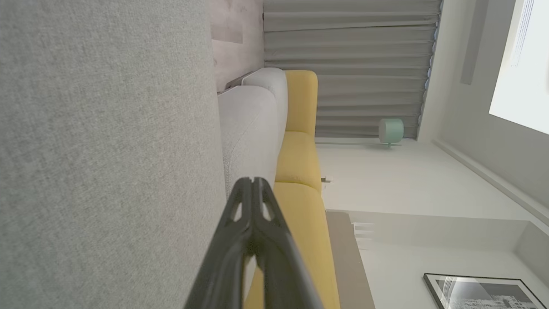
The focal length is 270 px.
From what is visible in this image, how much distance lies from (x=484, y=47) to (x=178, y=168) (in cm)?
345.2

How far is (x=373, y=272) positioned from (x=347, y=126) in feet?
7.14

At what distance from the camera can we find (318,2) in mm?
3153

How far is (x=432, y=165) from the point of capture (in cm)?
283.6

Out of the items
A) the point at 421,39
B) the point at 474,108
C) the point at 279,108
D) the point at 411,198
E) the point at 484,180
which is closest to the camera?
the point at 279,108

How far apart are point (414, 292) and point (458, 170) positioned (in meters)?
1.59

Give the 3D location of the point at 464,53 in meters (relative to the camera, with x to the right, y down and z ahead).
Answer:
(2.020, -1.076, 3.065)

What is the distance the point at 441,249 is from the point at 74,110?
2.42 m

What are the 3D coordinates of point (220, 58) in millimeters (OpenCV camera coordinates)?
(-317, -554, 1569)

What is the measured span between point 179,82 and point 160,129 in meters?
0.06

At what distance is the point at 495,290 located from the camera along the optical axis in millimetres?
1635

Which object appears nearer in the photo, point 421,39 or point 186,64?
point 186,64

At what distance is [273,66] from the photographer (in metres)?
3.42

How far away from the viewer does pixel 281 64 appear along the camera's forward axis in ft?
11.17

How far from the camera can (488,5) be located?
2696 millimetres

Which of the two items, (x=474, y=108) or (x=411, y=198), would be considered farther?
(x=474, y=108)

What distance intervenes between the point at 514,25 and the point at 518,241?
1687mm

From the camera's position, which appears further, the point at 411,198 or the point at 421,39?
the point at 421,39

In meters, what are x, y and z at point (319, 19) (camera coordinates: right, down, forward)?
(0.507, -1.548, 3.210)

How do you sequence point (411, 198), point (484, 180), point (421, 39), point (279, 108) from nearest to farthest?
point (279, 108), point (411, 198), point (484, 180), point (421, 39)

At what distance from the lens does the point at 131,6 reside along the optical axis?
0.17 meters

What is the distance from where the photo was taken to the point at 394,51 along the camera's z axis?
3273 mm

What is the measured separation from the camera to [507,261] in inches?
75.50
